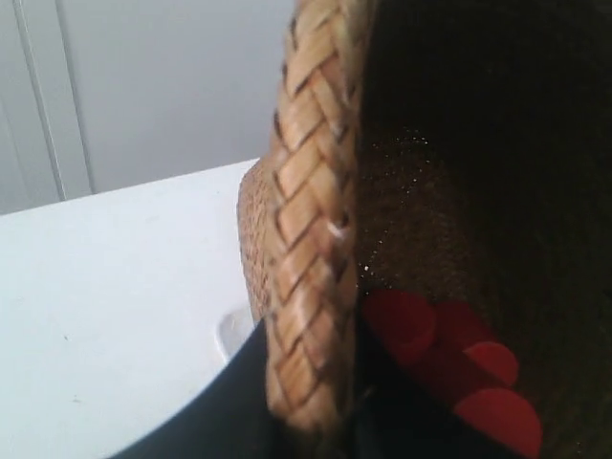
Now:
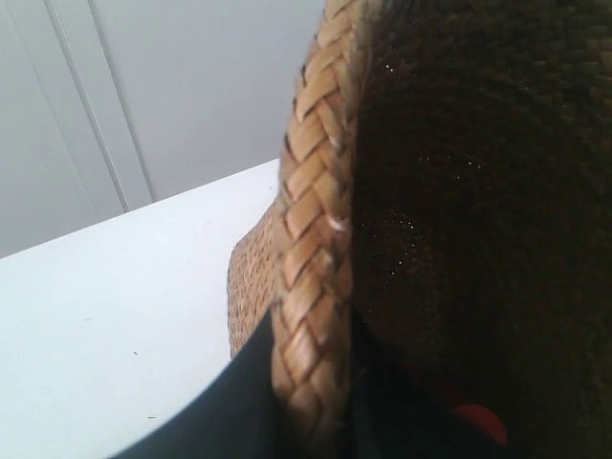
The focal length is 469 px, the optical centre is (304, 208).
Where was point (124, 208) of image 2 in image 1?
[60, 198]
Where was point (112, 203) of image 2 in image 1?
[48, 190]
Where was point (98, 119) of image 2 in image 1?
[48, 105]
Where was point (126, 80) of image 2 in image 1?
[81, 72]
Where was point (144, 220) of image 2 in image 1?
[80, 211]
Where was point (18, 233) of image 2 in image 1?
out of view
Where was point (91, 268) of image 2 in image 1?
[18, 252]
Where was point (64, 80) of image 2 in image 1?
[19, 63]
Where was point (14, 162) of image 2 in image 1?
out of view
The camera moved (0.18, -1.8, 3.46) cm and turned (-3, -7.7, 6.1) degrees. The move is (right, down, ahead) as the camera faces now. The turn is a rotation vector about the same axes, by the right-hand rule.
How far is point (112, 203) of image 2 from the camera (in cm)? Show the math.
In image 1: (48, 190)
Lens distortion: small
Corrected for the turn = (48, 190) rotated by (3, 7.7, -6.1) degrees = (122, 190)
Disparity in y = 190 − 203 = -13 px
Pixels from centre = 190 − 208 = -18 px
Depth = (focal length × move down − pixels from centre × move ahead) / disparity = (469 × (-1.8) − (-18) × 3.46) / (-13) = (-844.2 − (-62.28)) / (-13) = -781.92 / (-13) = 60.1 cm
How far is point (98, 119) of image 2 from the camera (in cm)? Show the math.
In image 1: (48, 105)
Lens distortion: small
Corrected for the turn = (48, 105) rotated by (3, 7.7, -6.1) degrees = (112, 110)
Disparity in x = 112 − 98 = 14 px
Pixels from centre = 112 − 304 = -192 px
Depth = (focal length × move right − pixels from centre × move ahead) / disparity = (469 × 0.18 − (-192) × 3.46) / 14 = (84.42 − (-664.32)) / 14 = 748.74 / 14 = 53.5 cm
